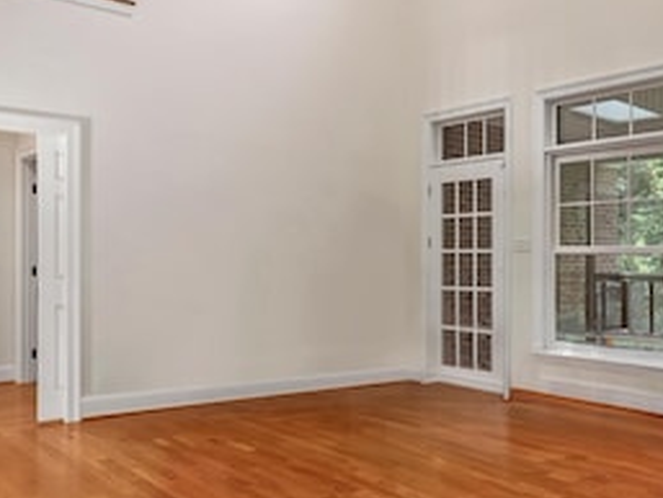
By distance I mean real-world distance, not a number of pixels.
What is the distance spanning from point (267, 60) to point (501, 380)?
10.7 feet

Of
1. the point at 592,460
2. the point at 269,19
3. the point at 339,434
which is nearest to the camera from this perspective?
the point at 592,460

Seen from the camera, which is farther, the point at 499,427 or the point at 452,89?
the point at 452,89

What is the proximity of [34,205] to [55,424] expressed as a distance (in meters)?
2.57

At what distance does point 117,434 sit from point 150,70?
2.60 m

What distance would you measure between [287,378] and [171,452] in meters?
1.83

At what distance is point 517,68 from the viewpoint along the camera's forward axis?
582 cm

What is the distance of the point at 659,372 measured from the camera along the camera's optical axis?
4881 millimetres

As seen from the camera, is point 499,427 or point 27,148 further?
point 27,148

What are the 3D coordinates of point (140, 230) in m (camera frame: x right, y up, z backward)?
(-1.36, 0.13, -5.47)

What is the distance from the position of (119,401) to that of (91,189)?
59.3 inches

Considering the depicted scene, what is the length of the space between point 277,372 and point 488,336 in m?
1.82

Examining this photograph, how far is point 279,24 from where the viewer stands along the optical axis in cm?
614

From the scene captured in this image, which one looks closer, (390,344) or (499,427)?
(499,427)

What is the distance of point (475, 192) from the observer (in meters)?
6.29

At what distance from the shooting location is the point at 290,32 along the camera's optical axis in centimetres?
618

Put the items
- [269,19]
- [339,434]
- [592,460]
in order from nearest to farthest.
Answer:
[592,460], [339,434], [269,19]

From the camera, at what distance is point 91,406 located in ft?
17.2

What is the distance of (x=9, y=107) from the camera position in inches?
196

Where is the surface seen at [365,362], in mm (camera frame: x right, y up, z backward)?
(325, -1011, -6495)

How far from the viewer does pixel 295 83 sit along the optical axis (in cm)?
620

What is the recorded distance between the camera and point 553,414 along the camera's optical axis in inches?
201

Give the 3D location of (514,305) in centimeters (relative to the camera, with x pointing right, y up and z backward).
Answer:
(151, -46, -584)
